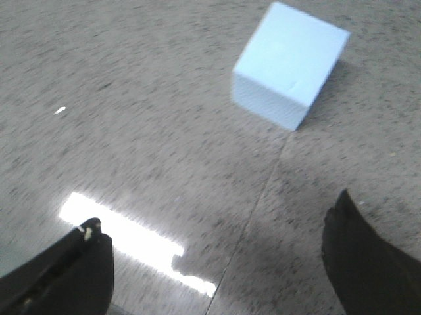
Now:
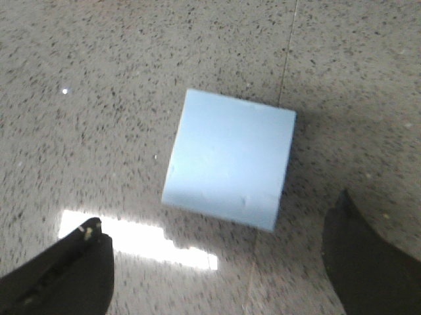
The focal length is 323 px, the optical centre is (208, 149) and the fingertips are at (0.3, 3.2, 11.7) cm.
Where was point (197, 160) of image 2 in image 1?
[267, 49]
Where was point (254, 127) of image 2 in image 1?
[315, 36]
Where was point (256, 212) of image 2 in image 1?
[300, 92]
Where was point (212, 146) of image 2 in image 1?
[280, 41]
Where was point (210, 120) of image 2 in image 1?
[285, 25]
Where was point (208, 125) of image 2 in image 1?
[283, 28]
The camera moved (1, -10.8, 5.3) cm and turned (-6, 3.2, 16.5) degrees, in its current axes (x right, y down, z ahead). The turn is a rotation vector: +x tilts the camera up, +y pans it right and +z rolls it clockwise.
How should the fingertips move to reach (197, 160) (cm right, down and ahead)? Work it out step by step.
In image 1: (267, 49)
Lens distortion: small
With the camera's turn undone = (267, 49) rotated by (6, -3.2, -16.5) degrees = (214, 1)
Disparity in y = 1 - 160 = -159 px
Pixels from centre = 1 - 149 = -148 px
Depth = (focal length * move down - pixels from centre * move ahead) / disparity = (323 * (-10.8) - (-148) * 5.3) / (-159) = (-3488.4 - (-784.4)) / (-159) = -2704 / (-159) = 17.0 cm
Right of the camera = (x - centre x) * depth / focal length = (197 - 208) * 17.0 / 323 = -0.6 cm
Down from the camera = (y - centre y) * depth / focal length = (160 - 149) * 17.0 / 323 = 0.6 cm
From the fingertips = (right, down, depth) - fingertips = (-0.6, 0.6, 17.0) - (0.3, 3.2, 11.7) = (-0.9, -2.6, 5.3) cm
Is that point where the fingertips would close? no
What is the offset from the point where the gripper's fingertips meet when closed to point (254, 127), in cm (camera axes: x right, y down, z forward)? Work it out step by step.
In image 1: (315, 36)
Lens distortion: small
With the camera's turn undone = (315, 36) rotated by (6, -3.2, -16.5) degrees = (258, -26)
Disparity in y = -26 - 127 = -153 px
Pixels from centre = -26 - 149 = -175 px
Depth = (focal length * move down - pixels from centre * move ahead) / disparity = (323 * (-10.8) - (-175) * 5.3) / (-153) = (-3488.4 - (-927.5)) / (-153) = -2560.9 / (-153) = 16.7 cm
Right of the camera = (x - centre x) * depth / focal length = (254 - 208) * 16.7 / 323 = 2.4 cm
Down from the camera = (y - centre y) * depth / focal length = (127 - 149) * 16.7 / 323 = -1.1 cm
From the fingertips = (right, down, depth) - fingertips = (2.4, -1.1, 16.7) - (0.3, 3.2, 11.7) = (2.1, -4.3, 5.0) cm
Is that point where the fingertips would close? no
